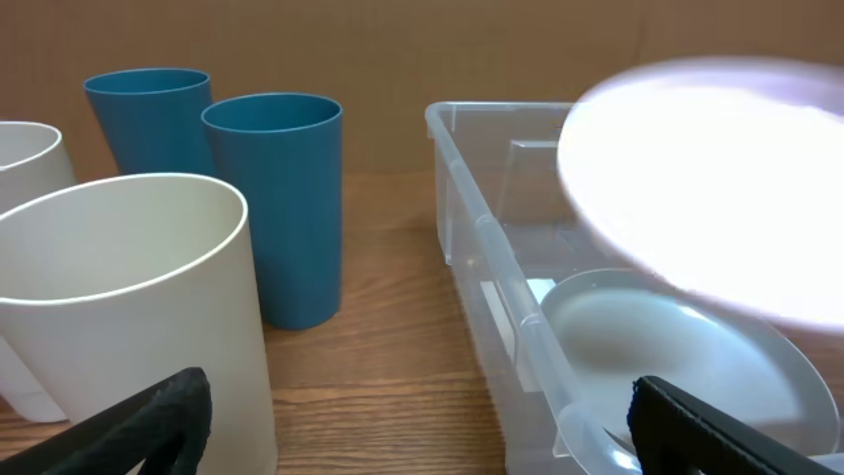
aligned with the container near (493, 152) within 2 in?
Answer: nope
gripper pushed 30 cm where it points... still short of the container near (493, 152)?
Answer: yep
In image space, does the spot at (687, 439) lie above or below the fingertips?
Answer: below
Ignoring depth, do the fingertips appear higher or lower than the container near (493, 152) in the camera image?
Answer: lower
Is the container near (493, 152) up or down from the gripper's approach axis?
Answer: down
